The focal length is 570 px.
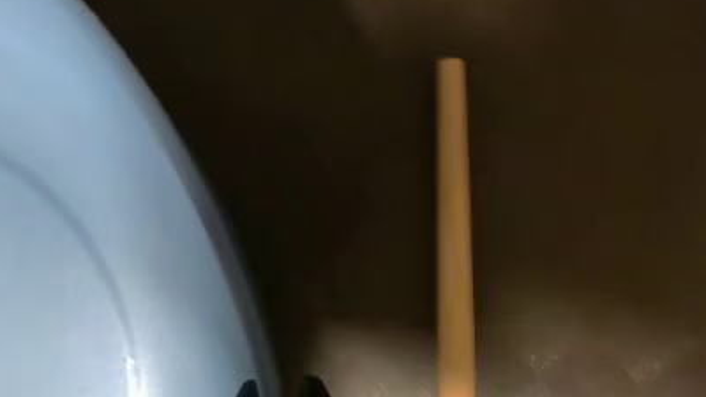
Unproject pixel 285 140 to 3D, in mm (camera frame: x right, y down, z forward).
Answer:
(-14, -12, 115)

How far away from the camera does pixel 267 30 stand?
11.4 cm

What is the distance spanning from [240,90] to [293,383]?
0.062m

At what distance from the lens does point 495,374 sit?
116mm

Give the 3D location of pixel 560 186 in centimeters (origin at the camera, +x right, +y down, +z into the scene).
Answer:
(3.8, -0.2, 11.3)

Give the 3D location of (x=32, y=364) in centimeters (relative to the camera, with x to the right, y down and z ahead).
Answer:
(-7.1, 3.7, 11.6)

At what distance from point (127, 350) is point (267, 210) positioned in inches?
1.67

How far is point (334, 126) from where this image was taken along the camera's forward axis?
0.376 feet

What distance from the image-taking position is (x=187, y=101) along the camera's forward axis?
4.57 inches

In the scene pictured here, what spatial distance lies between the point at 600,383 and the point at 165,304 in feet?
0.285

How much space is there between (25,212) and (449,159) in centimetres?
8.9

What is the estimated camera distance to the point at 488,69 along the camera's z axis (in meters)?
0.112

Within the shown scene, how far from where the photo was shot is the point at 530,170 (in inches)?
4.45

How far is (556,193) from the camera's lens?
0.371 ft

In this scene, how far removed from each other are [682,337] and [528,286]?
28 mm

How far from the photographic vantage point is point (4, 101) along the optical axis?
0.113 metres

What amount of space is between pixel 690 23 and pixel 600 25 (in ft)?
0.048

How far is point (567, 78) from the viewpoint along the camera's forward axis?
112mm
